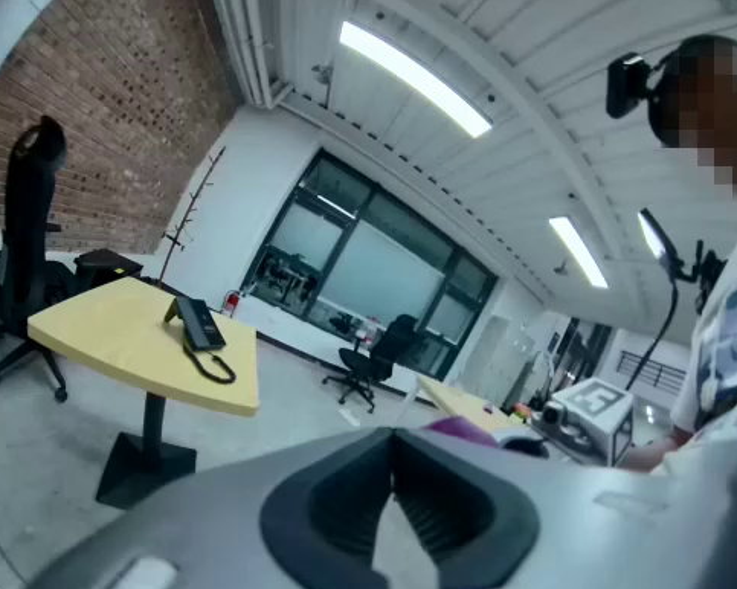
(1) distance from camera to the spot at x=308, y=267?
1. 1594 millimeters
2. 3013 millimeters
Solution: 2
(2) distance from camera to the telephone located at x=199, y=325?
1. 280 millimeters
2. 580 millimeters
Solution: 2
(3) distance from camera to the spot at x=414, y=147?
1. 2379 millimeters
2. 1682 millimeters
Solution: 1
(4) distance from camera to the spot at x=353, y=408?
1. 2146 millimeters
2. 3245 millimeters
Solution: 1
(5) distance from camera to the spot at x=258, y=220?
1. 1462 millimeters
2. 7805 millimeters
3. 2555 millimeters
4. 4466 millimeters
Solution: 3
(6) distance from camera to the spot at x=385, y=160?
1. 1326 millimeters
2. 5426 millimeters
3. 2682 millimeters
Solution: 3
